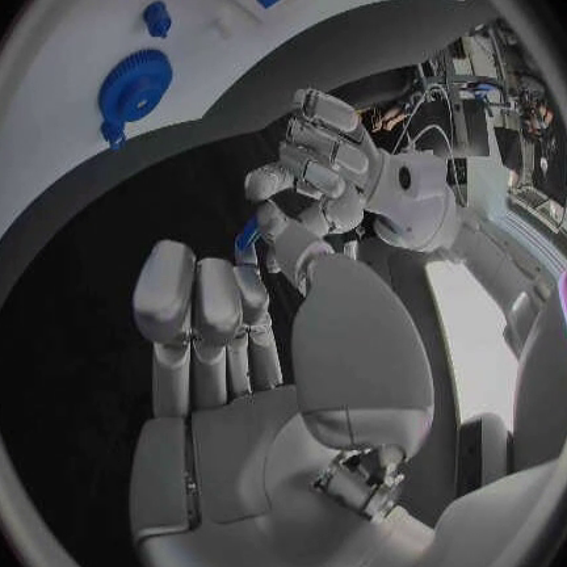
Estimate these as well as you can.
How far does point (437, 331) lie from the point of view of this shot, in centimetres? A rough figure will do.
151cm
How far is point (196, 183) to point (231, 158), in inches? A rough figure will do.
11in
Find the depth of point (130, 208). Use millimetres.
420mm
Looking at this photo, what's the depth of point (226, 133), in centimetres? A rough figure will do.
37cm
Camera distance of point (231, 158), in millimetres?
816mm
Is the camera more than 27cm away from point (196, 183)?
yes
